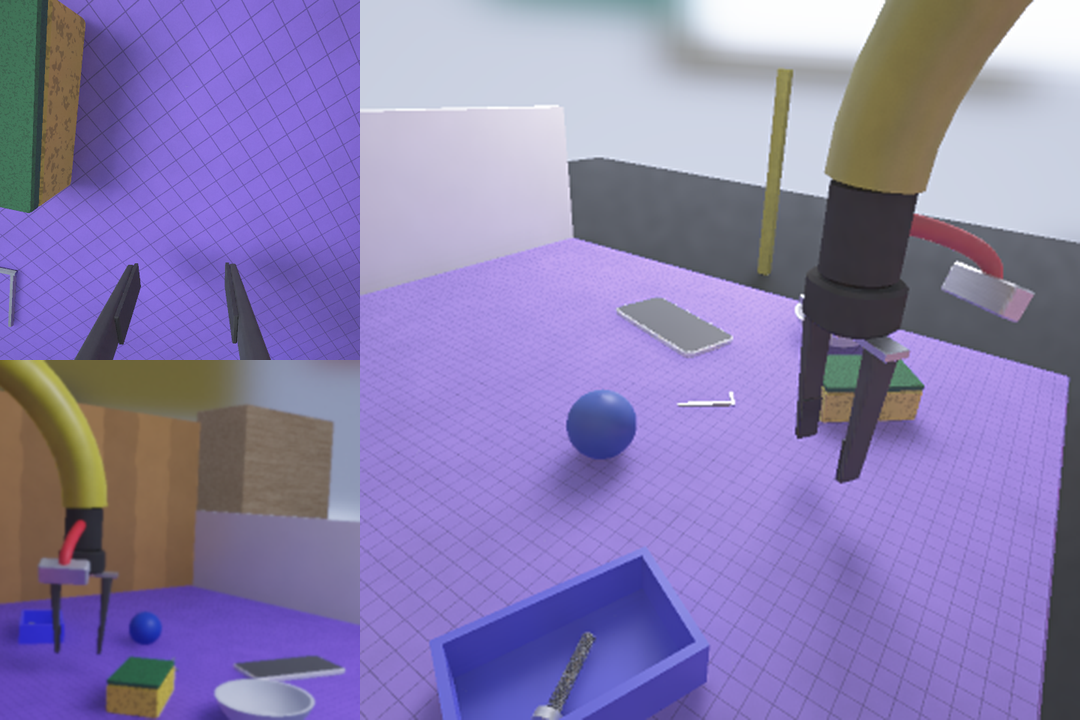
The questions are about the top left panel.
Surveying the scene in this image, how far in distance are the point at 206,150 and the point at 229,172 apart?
0.021 metres

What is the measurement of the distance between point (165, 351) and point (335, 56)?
257 millimetres

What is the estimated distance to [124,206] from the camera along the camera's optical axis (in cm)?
16.5

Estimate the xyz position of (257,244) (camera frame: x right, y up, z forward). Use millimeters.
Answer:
(57, -47, 169)

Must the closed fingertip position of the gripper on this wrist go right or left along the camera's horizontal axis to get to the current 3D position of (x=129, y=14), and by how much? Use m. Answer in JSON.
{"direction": "left", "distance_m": 0.028}

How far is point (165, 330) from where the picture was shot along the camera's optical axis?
7.96 inches

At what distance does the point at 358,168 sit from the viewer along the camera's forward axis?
146mm

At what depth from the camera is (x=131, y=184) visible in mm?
159

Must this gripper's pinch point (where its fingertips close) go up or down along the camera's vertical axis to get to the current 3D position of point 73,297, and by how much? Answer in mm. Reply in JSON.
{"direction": "down", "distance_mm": 35}

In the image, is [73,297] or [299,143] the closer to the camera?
[299,143]

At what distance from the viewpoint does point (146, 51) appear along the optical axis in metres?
0.132

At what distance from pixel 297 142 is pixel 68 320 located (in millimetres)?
223

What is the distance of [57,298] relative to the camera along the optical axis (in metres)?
0.195

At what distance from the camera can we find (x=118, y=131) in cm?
14.8

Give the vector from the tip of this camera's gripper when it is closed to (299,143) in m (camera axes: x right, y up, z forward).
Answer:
(0.074, 0.081, -0.002)

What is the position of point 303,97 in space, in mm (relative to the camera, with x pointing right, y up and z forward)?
(73, 49, 134)

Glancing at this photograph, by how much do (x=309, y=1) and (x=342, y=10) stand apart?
0.019 m

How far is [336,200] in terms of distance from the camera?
0.505 ft

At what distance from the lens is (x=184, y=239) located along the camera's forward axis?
0.561ft

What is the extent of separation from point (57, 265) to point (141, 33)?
0.549ft

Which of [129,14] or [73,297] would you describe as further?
[73,297]

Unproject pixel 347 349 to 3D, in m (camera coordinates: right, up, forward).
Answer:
(0.152, -0.154, 0.201)

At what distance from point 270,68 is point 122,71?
84 mm
